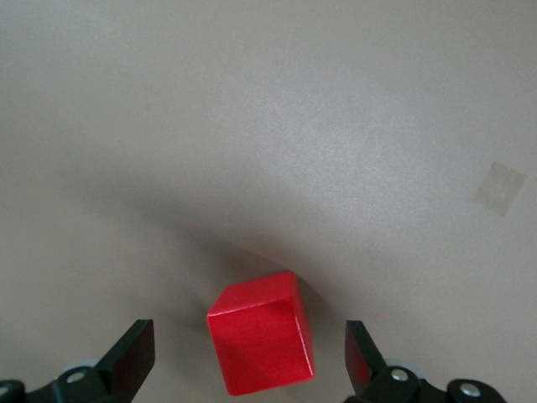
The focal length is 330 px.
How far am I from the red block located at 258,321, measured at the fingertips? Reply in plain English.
The red block located at 258,321 is located 8 mm from the end effector's fingertips.
